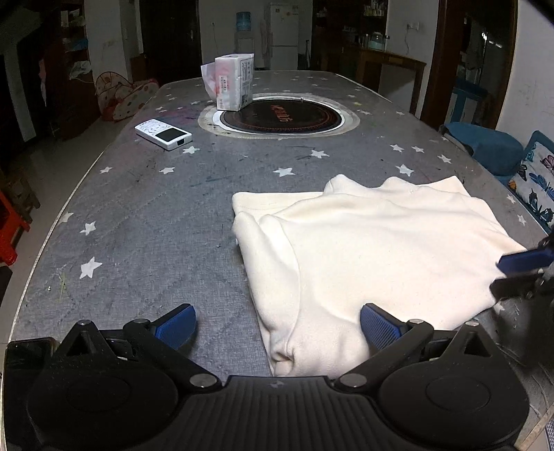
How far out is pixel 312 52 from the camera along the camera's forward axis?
141.91 inches

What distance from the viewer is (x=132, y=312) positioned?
167 mm

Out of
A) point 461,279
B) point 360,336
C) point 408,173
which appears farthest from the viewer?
point 408,173

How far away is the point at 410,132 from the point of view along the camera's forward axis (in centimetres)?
43.1

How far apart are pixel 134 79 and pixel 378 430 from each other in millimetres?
4522

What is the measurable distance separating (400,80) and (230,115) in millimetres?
2681

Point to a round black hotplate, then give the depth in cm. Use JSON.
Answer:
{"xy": [282, 116], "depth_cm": 45.9}

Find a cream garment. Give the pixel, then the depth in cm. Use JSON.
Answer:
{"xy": [374, 243], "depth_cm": 18.7}

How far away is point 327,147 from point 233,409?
35.9 cm

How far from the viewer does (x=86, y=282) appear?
18.2 centimetres

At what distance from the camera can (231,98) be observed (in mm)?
465

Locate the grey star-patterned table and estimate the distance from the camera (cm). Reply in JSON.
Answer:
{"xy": [145, 222], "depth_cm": 23.6}

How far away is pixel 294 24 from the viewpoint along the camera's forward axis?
3177 millimetres

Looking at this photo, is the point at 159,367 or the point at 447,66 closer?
the point at 159,367

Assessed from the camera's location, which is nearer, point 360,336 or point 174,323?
point 174,323

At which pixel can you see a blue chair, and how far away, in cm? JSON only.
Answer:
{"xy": [485, 146], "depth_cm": 88.5}

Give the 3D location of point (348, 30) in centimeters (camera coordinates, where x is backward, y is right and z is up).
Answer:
(-305.5, 116.9, 355.4)

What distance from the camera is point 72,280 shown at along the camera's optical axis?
182mm

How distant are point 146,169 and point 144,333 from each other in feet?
0.98

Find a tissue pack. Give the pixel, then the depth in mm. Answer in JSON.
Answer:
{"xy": [233, 81], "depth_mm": 435}

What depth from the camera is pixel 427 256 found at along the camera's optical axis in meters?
0.18

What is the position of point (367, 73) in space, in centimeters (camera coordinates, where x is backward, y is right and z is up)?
(-246.8, 107.7, 205.8)
